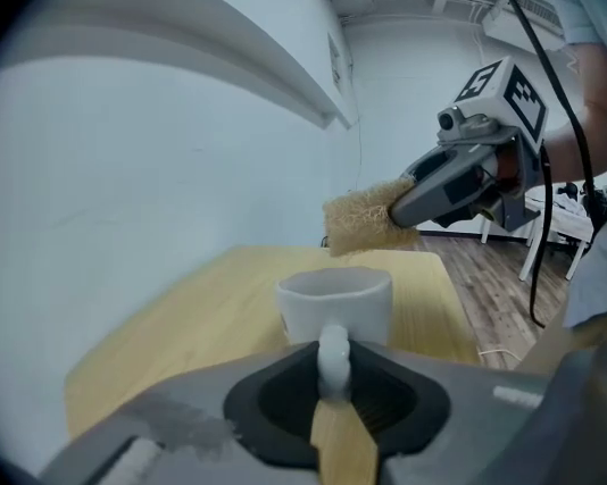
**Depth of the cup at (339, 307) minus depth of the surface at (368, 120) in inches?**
-65.9 inches

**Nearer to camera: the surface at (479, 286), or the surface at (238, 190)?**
the surface at (238, 190)

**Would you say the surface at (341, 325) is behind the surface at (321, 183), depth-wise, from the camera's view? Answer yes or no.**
no

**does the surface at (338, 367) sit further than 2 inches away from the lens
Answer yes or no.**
yes

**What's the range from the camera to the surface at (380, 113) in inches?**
66.6 inches

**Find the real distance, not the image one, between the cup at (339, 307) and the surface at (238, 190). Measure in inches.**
24.5 inches

